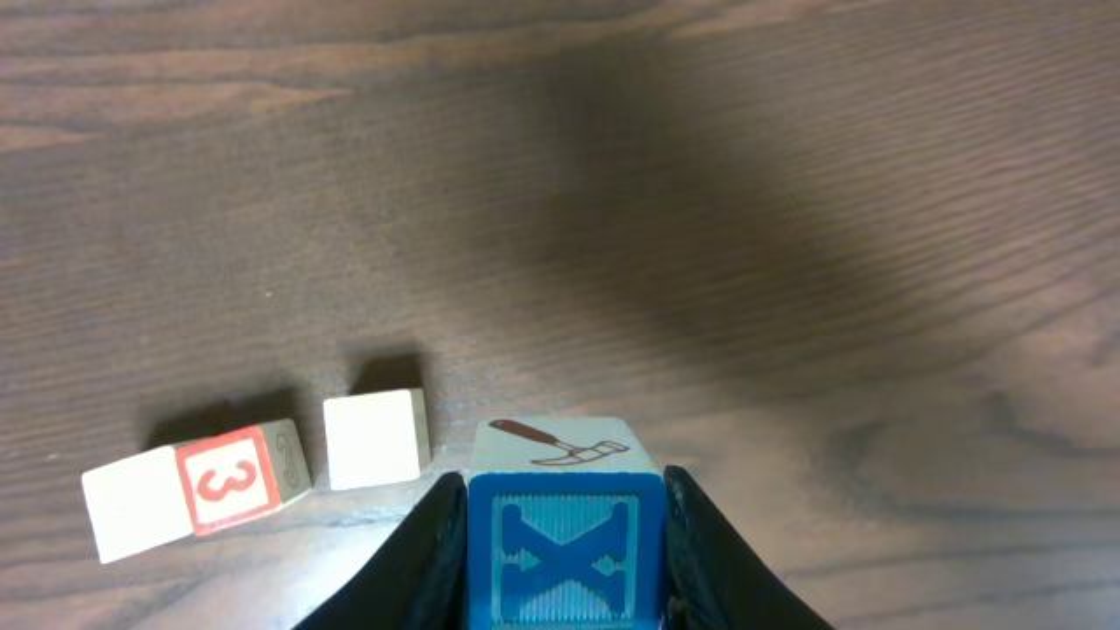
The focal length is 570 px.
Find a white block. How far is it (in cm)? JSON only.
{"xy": [378, 454], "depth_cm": 19.2}
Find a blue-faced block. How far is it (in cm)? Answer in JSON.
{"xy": [566, 499], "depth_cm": 8.0}
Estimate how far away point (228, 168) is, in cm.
23.1
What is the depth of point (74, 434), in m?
0.215
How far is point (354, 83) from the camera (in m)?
0.238
